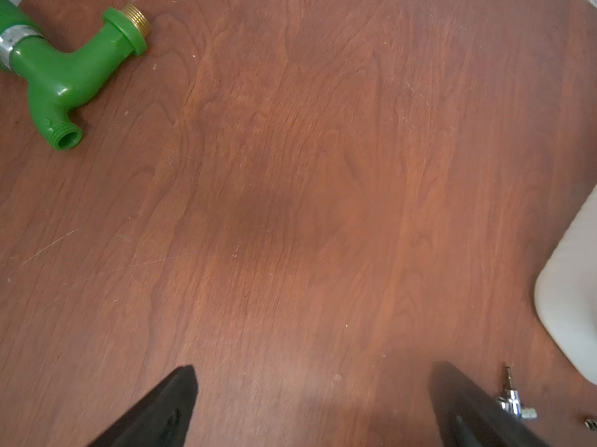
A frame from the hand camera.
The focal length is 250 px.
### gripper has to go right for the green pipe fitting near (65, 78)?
no

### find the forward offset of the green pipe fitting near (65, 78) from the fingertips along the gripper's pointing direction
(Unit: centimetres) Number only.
12.5

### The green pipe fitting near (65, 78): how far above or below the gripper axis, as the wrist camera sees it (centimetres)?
up 9.6

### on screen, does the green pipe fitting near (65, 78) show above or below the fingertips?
above

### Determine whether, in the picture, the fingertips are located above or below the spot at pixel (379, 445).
above

